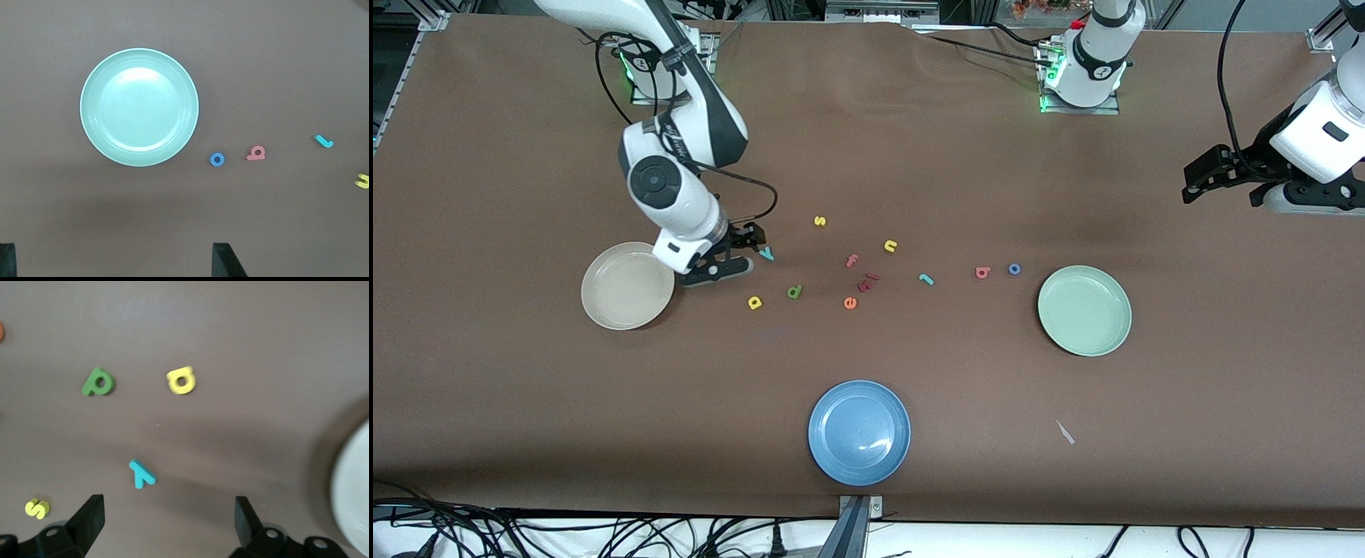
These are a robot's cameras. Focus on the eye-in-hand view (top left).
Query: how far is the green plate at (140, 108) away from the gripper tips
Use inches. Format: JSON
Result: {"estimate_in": 16.5}
